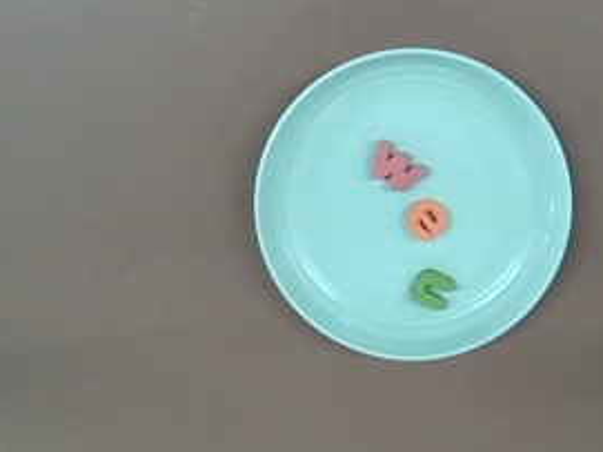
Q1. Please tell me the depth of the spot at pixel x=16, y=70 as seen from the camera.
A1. 58 cm.

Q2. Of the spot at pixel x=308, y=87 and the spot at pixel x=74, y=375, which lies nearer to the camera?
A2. The spot at pixel x=308, y=87.

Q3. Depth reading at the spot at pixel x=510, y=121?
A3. 53 cm.

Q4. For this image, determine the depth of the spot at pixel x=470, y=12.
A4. 53 cm.

